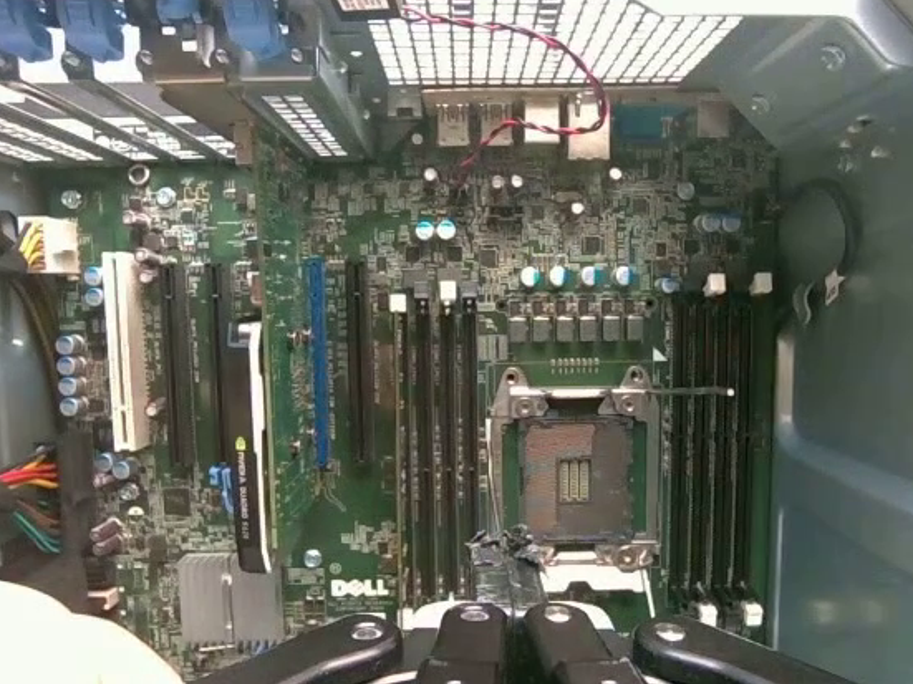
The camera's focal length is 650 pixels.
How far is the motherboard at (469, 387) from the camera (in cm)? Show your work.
Actual span ≈ 31.5 cm
Opposite edges: (67, 416), (771, 366)
Span in the image = sqrt((771 - 67)^2 + (416 - 366)^2) = 706 px
Depth = focal length * actual span / span in the image = 650 * 31.5 / 706 = 29.0 cm
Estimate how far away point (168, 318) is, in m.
0.28
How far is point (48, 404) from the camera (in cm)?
29.2
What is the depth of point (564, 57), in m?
0.22
